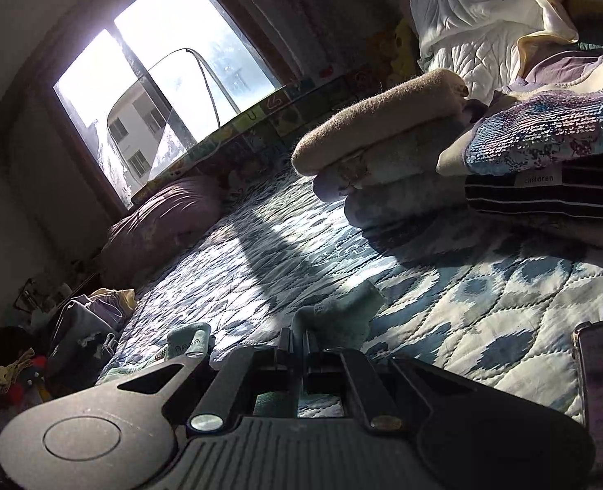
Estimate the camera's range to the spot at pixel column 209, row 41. 1542 millimeters.
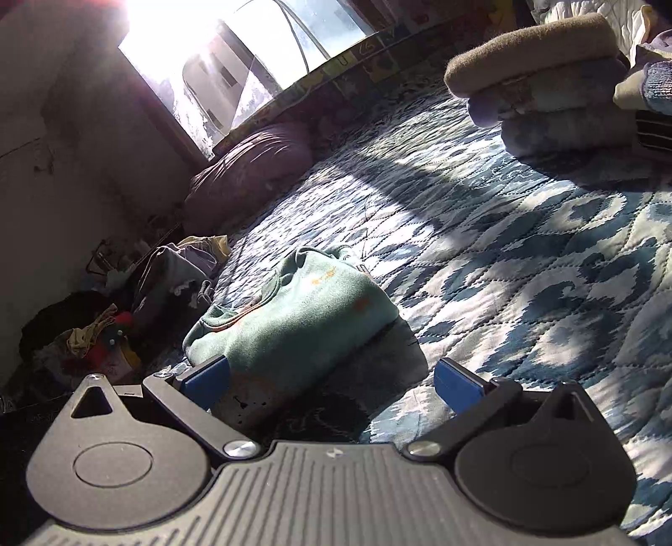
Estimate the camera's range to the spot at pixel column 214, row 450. 56 millimeters.
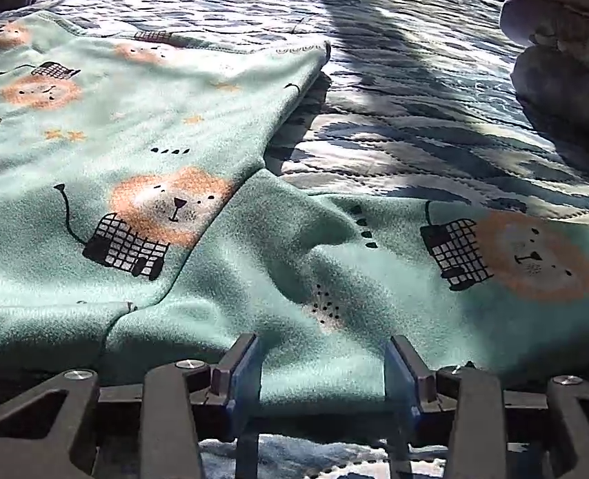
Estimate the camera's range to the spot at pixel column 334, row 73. 426 millimeters.
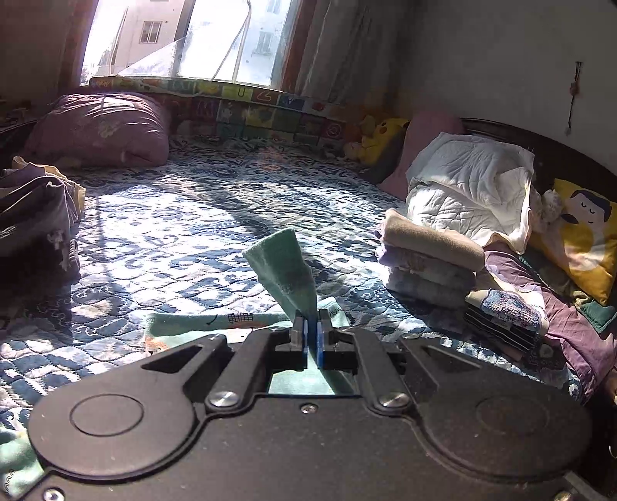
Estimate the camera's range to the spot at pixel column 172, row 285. 467 millimeters.
